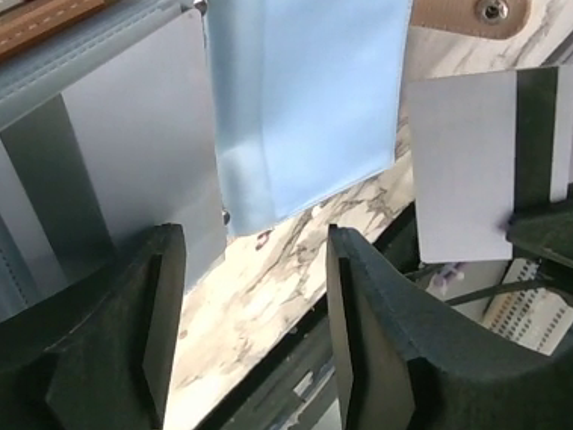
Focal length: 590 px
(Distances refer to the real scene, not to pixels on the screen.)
- Calculate the distance from the point at (286, 386) to the point at (58, 394).
- Close to 282 mm.
- What is the depth value of the point at (404, 209)?
- Roughly 387 mm.
- Which is nearer to us in this shot, the point at (58, 394) or the point at (300, 153)?
- The point at (58, 394) is nearer the lens.
